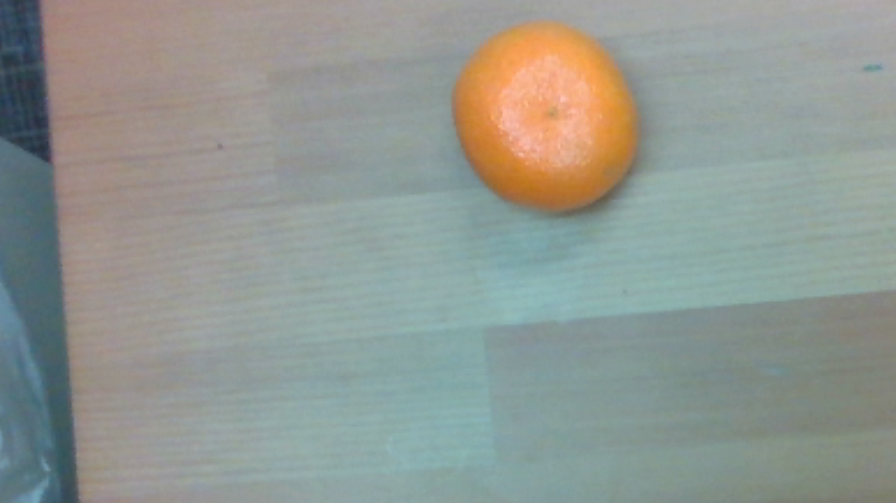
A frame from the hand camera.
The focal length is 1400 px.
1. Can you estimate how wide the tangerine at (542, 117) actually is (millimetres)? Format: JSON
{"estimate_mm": 52}
